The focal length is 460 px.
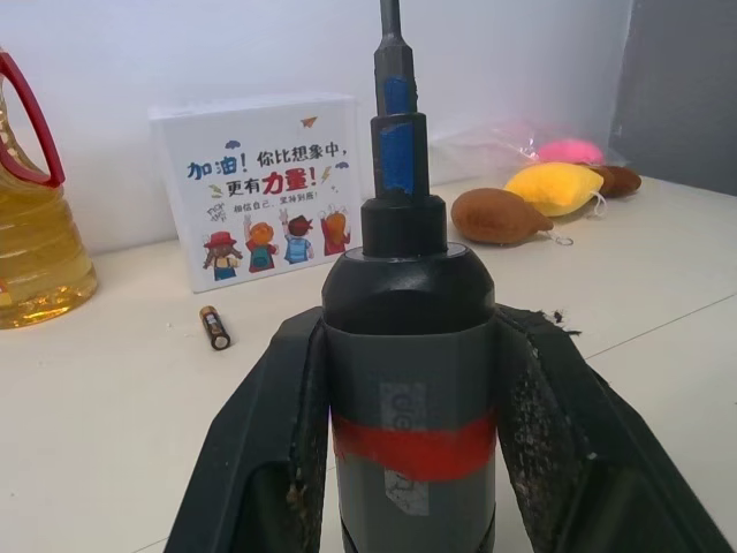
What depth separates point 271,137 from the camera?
0.376 meters

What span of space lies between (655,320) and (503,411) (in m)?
0.294

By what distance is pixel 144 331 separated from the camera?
0.354 m

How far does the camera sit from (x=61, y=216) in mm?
384

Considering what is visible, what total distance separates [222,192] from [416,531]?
339mm

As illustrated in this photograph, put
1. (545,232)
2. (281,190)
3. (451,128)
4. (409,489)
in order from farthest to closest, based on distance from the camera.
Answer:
1. (451,128)
2. (545,232)
3. (281,190)
4. (409,489)

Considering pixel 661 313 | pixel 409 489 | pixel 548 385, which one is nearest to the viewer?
pixel 548 385

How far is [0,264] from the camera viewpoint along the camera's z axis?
1.140 feet

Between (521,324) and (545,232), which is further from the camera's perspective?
(545,232)

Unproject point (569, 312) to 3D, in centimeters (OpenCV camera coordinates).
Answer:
(15.0, 2.5, 33.8)

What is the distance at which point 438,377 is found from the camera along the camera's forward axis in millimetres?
82

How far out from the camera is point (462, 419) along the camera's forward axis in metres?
0.085

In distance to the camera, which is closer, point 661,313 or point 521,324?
point 521,324

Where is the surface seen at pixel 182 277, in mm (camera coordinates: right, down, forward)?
(-180, -2, 437)

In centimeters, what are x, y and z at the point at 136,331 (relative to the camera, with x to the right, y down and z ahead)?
(-18.2, 4.1, 35.4)

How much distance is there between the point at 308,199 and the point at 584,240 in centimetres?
27.7

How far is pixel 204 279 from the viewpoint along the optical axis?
402 millimetres

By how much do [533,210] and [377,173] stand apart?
1.354ft

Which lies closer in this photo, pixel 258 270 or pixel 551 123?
pixel 258 270

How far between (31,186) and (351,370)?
39.1 cm

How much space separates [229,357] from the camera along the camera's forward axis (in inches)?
12.45

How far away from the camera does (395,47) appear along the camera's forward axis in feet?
0.271

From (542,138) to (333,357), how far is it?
0.601 m
